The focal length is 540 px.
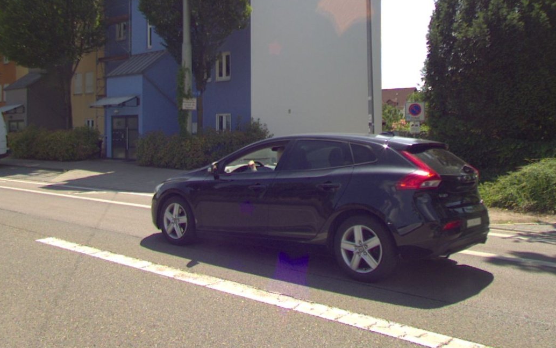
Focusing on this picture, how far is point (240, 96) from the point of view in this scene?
76.1 feet

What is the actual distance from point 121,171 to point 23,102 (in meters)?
14.3

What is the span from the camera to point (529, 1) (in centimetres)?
1385

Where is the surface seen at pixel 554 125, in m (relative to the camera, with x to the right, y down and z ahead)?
(7.29, -1.29, 14.46)

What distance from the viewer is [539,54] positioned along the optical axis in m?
14.0

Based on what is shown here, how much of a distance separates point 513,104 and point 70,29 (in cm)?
1995

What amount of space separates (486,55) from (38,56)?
20744mm

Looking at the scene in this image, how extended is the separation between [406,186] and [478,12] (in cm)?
1161

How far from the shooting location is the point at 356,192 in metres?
5.09

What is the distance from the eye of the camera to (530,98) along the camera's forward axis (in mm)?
14120

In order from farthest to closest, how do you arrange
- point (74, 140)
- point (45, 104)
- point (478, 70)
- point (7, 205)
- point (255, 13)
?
1. point (45, 104)
2. point (74, 140)
3. point (255, 13)
4. point (478, 70)
5. point (7, 205)

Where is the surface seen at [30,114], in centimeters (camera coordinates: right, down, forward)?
(-1463, -340, 3098)

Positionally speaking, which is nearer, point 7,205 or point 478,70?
point 7,205

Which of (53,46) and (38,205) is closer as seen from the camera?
(38,205)

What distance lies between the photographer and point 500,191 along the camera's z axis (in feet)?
14.5

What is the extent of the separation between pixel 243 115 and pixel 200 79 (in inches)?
107

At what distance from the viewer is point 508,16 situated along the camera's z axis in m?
13.9

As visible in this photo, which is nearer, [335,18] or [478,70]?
[478,70]

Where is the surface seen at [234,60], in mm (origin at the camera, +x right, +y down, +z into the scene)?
(-1953, -4886, 23348)

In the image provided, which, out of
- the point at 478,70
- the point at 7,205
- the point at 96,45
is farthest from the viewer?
the point at 96,45

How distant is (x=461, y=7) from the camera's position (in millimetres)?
15252

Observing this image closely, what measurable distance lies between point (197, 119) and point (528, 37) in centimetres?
1279

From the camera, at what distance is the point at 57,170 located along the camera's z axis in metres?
21.7
